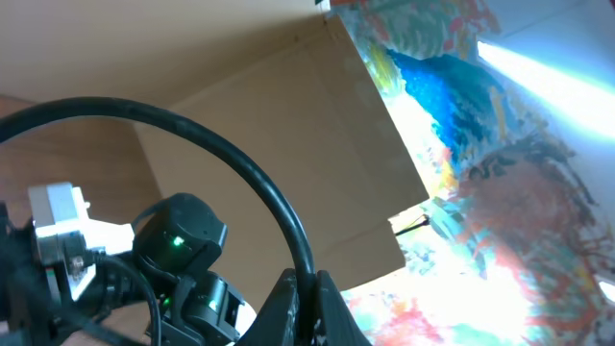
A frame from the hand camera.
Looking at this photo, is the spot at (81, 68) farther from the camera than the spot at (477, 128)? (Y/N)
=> N
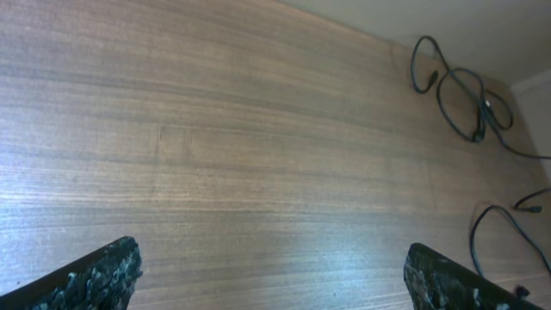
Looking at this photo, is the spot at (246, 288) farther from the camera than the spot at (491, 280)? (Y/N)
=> N
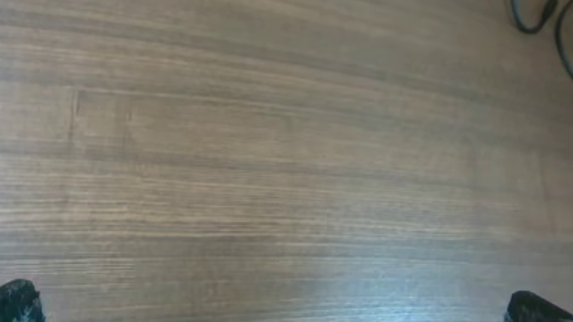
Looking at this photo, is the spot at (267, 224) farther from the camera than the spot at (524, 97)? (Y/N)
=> N
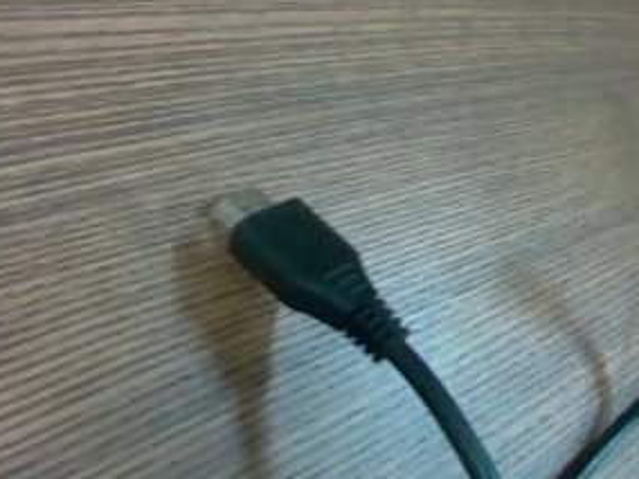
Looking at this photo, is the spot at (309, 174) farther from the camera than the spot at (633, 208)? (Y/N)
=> N
